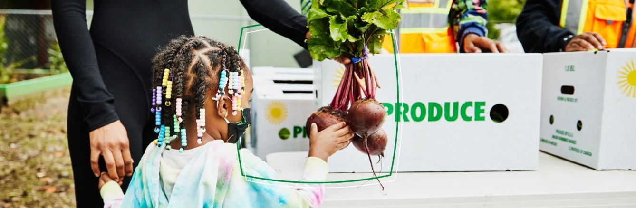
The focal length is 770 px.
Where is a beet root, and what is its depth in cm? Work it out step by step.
Pixel: (323, 119)
Edge pixels: (304, 125), (343, 112)
Size in pixels = sqrt((343 - 304)**2 + (125 - 112)**2) = 41 px
Real size ~ 7.3 cm
Distance from the camera = focal length * real size / size in pixels = 770 * 7.3 / 41 = 137.1 cm
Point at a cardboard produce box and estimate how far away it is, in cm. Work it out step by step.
Pixel: (449, 112)
Edge pixels: (319, 105), (538, 110)
Size in pixels = sqrt((538 - 319)**2 + (110 - 105)**2) = 219 px
Real size ~ 49.0 cm
Distance from the camera = focal length * real size / size in pixels = 770 * 49.0 / 219 = 172.3 cm
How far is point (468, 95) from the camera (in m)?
1.71
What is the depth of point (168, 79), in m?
1.27
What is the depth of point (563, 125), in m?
1.89
